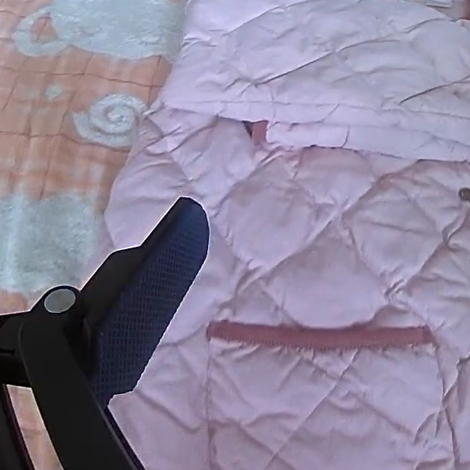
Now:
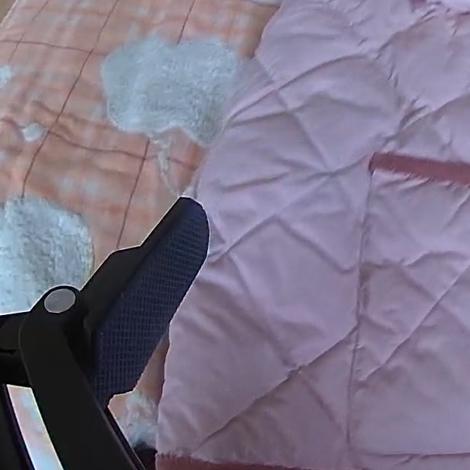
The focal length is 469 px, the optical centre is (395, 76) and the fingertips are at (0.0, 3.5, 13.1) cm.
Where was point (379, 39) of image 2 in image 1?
[216, 194]
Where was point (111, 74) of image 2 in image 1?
out of view
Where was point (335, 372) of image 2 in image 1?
out of view
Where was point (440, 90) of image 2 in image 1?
[273, 250]
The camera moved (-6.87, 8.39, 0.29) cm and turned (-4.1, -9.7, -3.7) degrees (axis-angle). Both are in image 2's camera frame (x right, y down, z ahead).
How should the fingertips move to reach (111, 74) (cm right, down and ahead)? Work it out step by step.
Same point in image 1: out of view, so can't triangulate
Depth by eye ≈ 29.8 cm
Right of the camera ≈ -20.7 cm
Down from the camera ≈ -0.1 cm
Offset = (right, down, depth) - fingertips = (-20.7, -0.1, 29.8) - (0.0, 3.5, 13.1) = (-20.7, -3.6, 16.7) cm
Between the fingers? no
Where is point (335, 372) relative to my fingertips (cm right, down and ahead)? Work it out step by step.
Same point in image 1: out of view, so can't triangulate
Depth by eye ≈ 18.9 cm
Right of the camera ≈ -2.8 cm
Down from the camera ≈ 14.1 cm
Offset = (right, down, depth) - fingertips = (-2.8, 14.1, 18.9) - (0.0, 3.5, 13.1) = (-2.8, 10.6, 5.8) cm
Between the fingers? no
